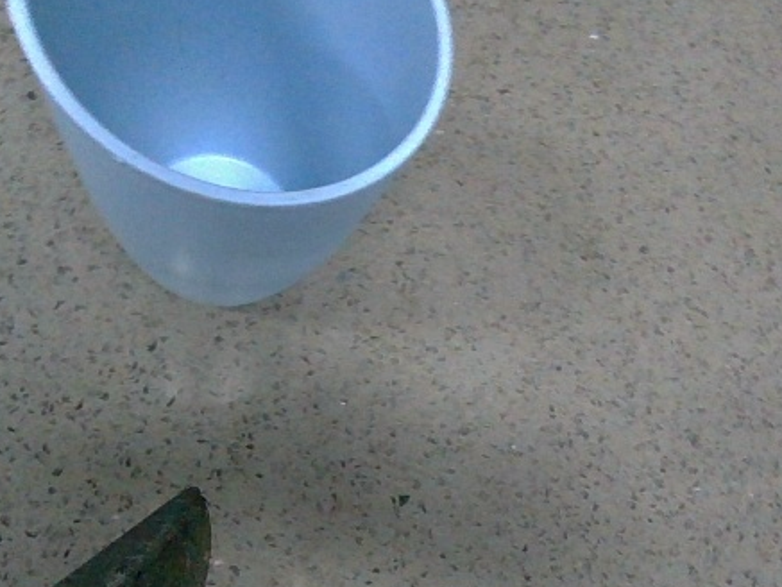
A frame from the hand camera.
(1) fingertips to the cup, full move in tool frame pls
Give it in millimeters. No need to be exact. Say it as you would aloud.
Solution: Left by sixty-six millimetres, up by thirty-eight millimetres, forward by one hundred thirty-eight millimetres.
